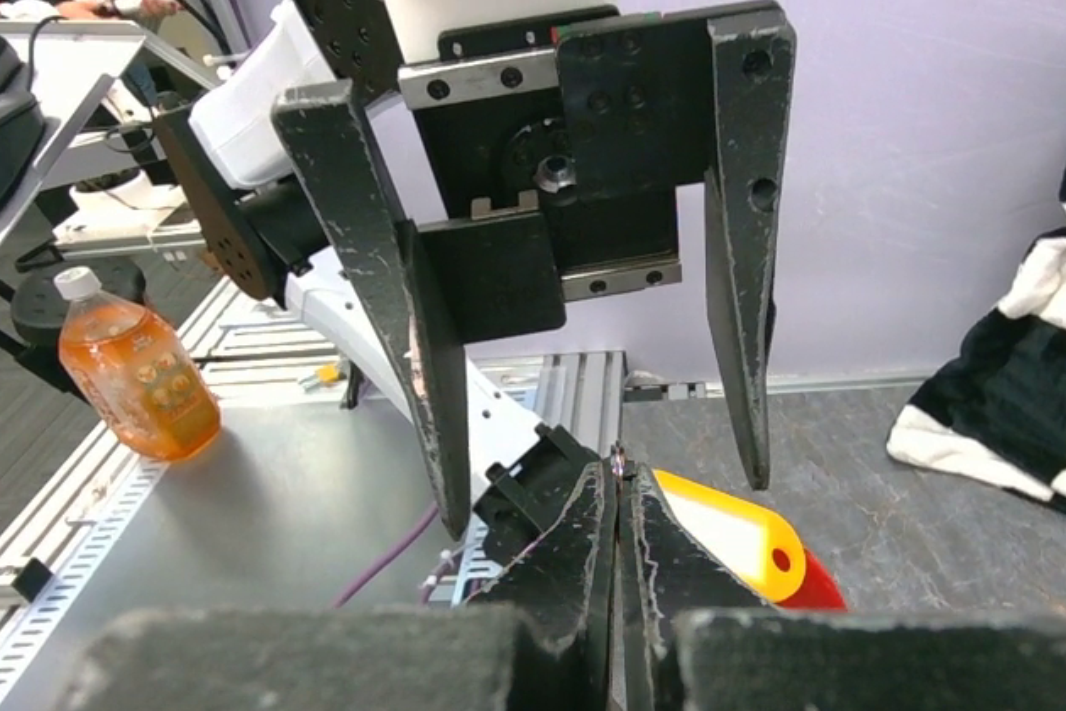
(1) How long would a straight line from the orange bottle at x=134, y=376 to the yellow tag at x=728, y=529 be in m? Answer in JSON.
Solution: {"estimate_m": 0.70}
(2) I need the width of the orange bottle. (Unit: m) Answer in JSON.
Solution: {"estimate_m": 0.10}
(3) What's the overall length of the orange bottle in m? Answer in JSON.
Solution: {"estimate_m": 0.21}
